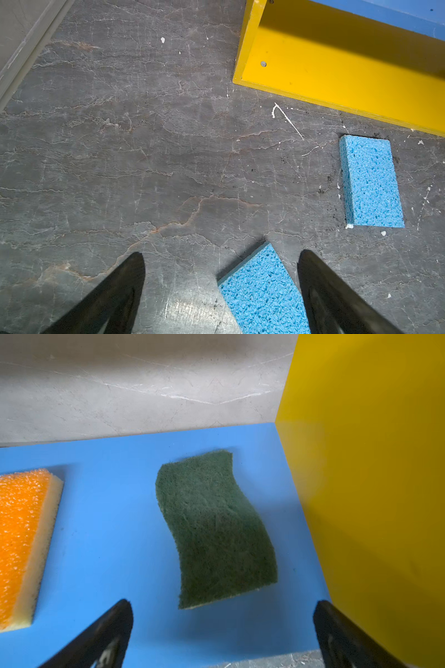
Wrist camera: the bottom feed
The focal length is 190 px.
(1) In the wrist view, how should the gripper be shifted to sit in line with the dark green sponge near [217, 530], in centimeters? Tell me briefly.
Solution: 0.3 cm left and 0.8 cm up in the gripper frame.
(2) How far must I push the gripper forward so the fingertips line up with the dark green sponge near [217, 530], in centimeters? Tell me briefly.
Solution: 5.2 cm from the fingertips.
